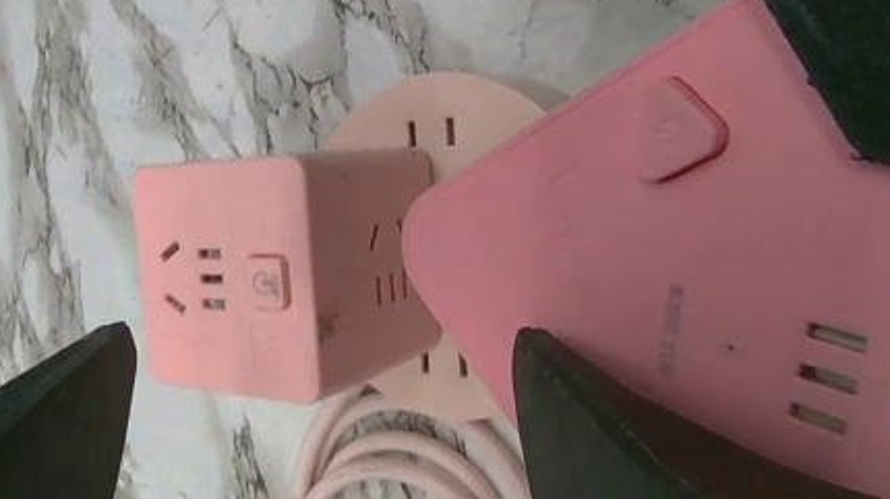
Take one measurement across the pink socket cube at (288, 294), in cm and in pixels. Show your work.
Physical size ≈ 5.7 cm
Edge pixels: (279, 158), (296, 400)
Size in pixels = √((296 − 279)² + (400 − 158)²) = 243 px
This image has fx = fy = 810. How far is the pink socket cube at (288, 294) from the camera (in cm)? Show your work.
Distance = focal length × physical size / size in pixels = 810 × 5.7 / 243 = 19.0 cm
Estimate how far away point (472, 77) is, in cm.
22.1
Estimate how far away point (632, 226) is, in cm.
13.3
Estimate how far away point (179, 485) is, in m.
0.359
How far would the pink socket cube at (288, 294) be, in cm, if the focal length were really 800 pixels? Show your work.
Distance = focal length × physical size / size in pixels = 800 × 5.7 / 243 = 18.8 cm
